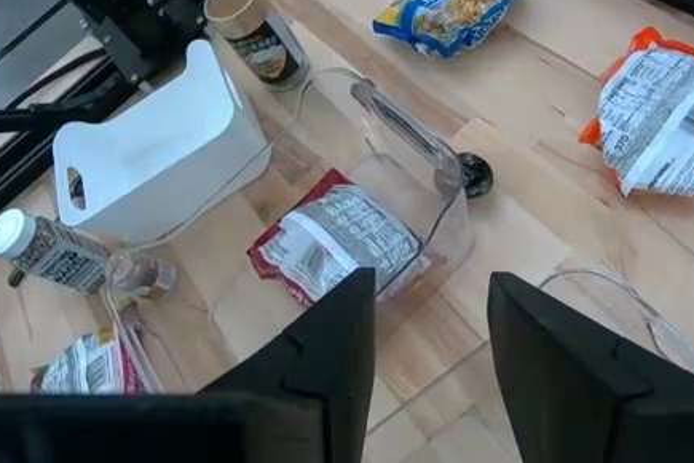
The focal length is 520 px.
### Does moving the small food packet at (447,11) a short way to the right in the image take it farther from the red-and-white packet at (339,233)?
Yes

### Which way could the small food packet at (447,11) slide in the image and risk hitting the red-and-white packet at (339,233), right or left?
Left

